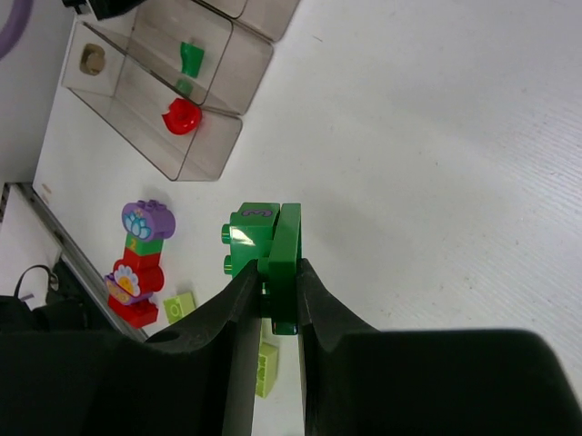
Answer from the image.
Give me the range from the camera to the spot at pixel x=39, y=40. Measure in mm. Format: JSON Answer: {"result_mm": 586}
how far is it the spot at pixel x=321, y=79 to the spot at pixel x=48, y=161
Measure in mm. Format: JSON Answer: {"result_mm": 508}
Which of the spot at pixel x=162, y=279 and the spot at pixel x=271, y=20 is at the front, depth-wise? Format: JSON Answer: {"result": "spot at pixel x=271, y=20"}
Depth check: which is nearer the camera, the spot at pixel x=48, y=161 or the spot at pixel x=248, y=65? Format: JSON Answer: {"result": "spot at pixel x=248, y=65"}
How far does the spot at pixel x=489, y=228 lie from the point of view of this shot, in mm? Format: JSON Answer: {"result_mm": 263}
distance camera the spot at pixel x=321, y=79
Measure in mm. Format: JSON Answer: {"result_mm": 322}
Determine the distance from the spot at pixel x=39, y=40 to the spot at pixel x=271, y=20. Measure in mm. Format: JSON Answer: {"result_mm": 496}
